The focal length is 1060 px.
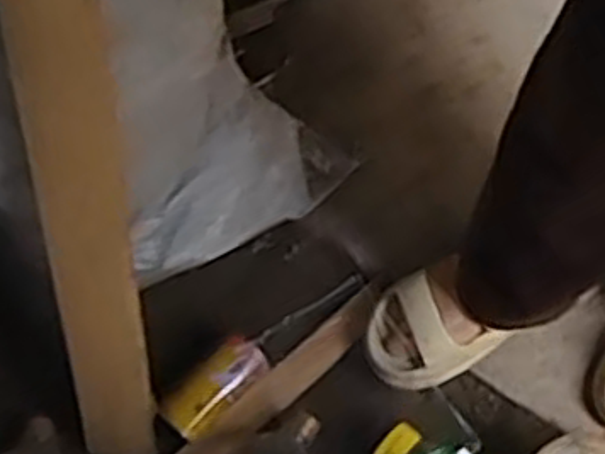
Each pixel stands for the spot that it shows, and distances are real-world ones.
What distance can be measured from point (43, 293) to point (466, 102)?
1.647ft

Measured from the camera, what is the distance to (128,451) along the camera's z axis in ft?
3.597

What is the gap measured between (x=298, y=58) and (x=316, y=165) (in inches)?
5.30

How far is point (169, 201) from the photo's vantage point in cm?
97.2

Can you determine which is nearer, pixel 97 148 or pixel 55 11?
pixel 55 11

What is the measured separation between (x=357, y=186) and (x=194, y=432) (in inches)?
12.68

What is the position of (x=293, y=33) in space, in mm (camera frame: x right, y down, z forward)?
(-9, -223, 1242)

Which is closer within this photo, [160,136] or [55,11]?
[55,11]

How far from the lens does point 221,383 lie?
1079 mm

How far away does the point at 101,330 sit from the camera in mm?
948

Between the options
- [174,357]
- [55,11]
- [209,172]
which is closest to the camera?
[55,11]

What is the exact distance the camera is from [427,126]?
46.99 inches

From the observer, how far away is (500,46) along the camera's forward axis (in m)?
1.217

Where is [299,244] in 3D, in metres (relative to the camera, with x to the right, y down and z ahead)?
(-0.001, 0.019, 1.156)

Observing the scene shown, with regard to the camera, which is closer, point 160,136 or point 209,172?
point 160,136

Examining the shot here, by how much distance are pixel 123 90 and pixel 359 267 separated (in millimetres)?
409

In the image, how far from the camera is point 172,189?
3.173 ft

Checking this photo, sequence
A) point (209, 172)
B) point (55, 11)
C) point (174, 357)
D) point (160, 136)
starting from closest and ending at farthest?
point (55, 11)
point (160, 136)
point (209, 172)
point (174, 357)

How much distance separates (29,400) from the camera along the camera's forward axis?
1106 millimetres

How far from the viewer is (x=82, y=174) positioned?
0.848 m

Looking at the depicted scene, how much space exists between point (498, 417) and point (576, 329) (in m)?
0.131

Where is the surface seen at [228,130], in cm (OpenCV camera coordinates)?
(-6.9, -9.2, 103.0)

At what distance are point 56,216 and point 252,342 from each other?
0.301 meters
